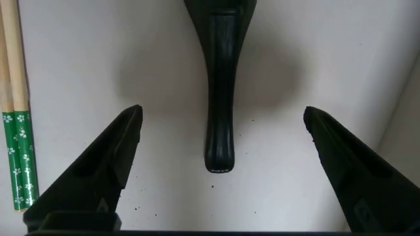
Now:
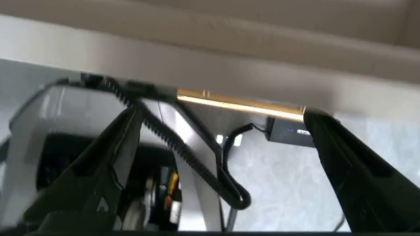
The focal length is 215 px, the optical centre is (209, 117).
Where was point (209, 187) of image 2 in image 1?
out of view
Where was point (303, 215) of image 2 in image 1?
out of view
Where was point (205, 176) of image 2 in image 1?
out of view
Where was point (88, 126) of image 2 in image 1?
out of view
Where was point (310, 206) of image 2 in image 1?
out of view
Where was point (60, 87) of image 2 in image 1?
out of view
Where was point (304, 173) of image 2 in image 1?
out of view
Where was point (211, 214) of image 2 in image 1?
out of view
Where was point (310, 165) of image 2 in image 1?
out of view
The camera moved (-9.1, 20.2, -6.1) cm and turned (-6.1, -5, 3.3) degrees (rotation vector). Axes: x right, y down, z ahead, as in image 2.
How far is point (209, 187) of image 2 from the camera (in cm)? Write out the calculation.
Same point in image 1: out of view, so can't triangulate
Estimated depth ≈ 45.9 cm
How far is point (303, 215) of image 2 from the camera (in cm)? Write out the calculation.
Same point in image 1: out of view, so can't triangulate
Estimated depth ≈ 78.9 cm
